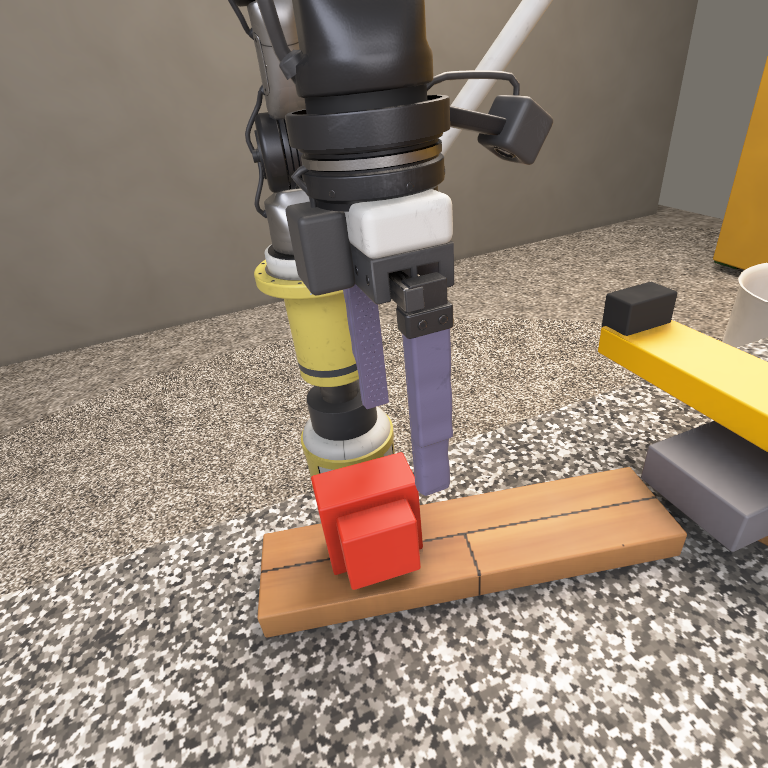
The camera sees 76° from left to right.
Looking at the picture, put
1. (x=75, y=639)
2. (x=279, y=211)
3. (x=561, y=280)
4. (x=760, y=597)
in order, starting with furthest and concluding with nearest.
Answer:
(x=561, y=280) > (x=279, y=211) > (x=75, y=639) > (x=760, y=597)

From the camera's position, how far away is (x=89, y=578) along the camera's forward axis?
39.1 centimetres

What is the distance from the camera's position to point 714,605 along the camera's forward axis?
1.062ft

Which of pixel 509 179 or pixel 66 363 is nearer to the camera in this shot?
pixel 66 363

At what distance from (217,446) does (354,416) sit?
1175 mm

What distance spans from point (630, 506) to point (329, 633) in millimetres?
237

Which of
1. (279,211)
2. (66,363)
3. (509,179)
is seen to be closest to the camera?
(279,211)

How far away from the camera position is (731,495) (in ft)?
1.071

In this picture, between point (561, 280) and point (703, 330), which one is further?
point (561, 280)

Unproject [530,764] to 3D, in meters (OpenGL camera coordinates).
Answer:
(0.078, -0.202, -0.262)

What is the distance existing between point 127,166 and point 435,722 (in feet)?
8.731

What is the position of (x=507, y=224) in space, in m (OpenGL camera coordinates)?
(0.798, 1.031, -3.189)

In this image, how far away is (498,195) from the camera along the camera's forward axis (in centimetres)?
306.7

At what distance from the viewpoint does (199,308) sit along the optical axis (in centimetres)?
274.1

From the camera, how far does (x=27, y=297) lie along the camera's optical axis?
2.418 m

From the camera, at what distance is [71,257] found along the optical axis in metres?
2.403

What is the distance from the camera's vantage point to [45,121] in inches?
83.70

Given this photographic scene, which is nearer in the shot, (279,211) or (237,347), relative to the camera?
(279,211)

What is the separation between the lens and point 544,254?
3.116m

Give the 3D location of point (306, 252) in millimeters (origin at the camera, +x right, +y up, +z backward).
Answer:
(-34, 57, -215)

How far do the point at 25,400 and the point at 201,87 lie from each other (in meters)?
1.627

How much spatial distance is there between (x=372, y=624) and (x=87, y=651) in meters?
0.197

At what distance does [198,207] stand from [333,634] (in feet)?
8.451
